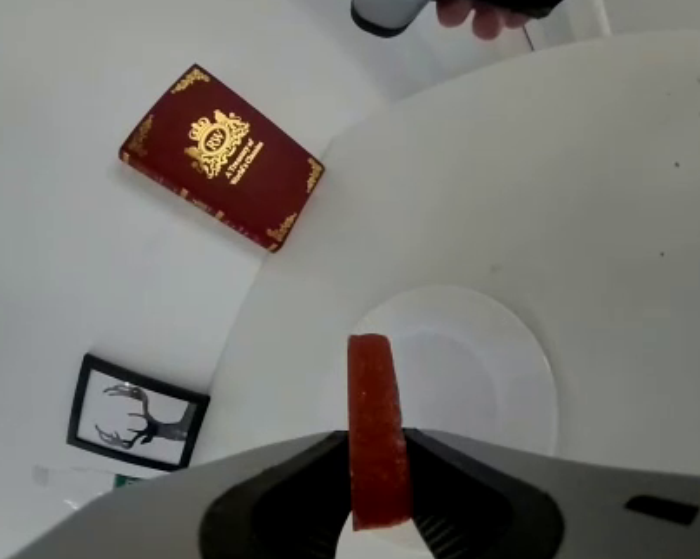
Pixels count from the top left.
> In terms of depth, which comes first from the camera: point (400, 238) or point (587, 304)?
Point (587, 304)
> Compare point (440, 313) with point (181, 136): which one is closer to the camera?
Point (440, 313)
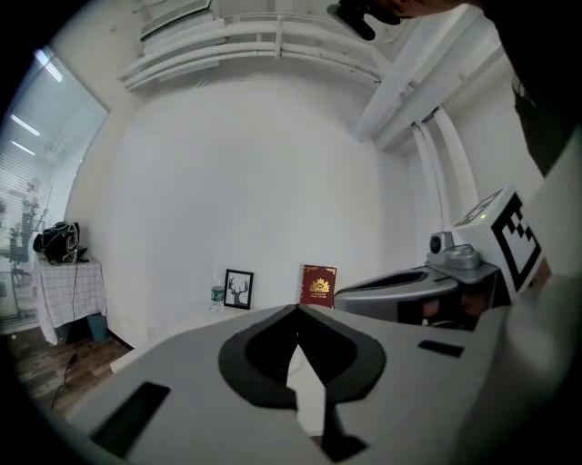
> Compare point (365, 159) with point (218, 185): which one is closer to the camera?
Point (218, 185)
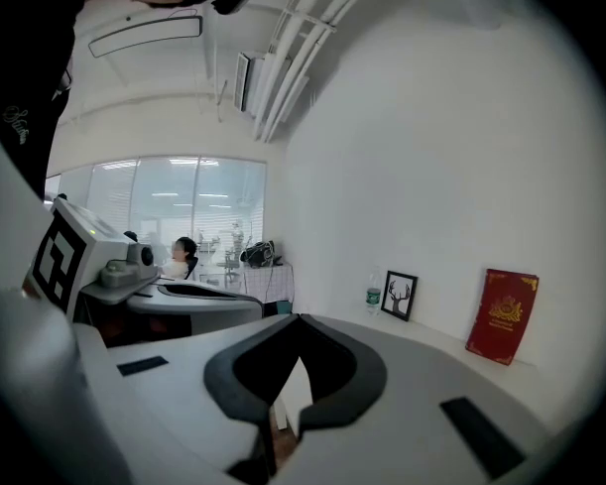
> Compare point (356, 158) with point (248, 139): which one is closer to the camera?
Point (356, 158)
